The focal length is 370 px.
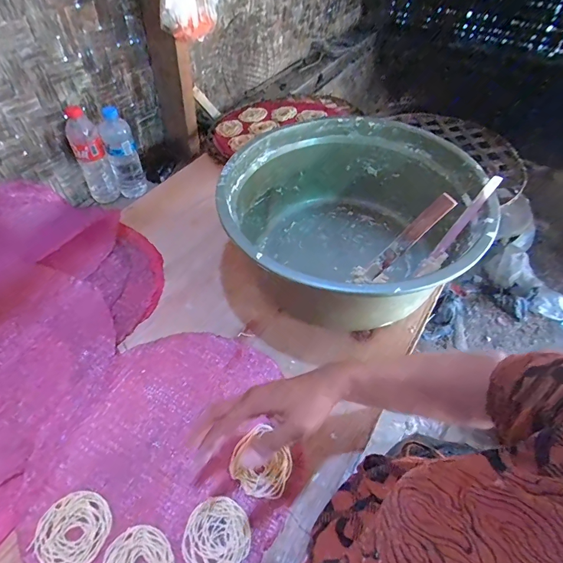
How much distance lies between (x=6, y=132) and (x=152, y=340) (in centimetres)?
54.9

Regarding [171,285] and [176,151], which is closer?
[171,285]

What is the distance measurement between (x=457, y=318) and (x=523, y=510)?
5.215ft

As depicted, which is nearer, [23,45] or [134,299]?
[134,299]

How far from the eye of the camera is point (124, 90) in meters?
0.926

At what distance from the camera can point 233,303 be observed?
65.5 centimetres

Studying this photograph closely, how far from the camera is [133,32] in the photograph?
2.841 feet

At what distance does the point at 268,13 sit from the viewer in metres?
1.260

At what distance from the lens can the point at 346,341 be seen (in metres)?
0.605

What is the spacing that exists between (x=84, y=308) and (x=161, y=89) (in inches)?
26.65

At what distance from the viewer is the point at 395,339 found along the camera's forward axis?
596 mm

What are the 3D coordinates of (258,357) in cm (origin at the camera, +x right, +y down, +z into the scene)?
(-3.7, 12.0, 57.4)

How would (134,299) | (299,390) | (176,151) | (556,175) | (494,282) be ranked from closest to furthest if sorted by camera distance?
1. (299,390)
2. (134,299)
3. (176,151)
4. (556,175)
5. (494,282)

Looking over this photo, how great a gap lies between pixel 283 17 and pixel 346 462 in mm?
1497

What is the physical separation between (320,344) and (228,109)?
99.1cm

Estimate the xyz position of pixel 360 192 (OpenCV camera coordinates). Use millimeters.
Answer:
(168, -191, 781)

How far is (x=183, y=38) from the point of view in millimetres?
840

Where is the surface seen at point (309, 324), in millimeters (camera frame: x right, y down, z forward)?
(48, 73, 622)

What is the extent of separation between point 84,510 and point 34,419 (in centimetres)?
15.1

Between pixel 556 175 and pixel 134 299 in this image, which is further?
pixel 556 175

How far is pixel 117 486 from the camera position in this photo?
1.497 feet

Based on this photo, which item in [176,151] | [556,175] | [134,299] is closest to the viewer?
[134,299]

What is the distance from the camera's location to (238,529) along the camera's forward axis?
0.424 m
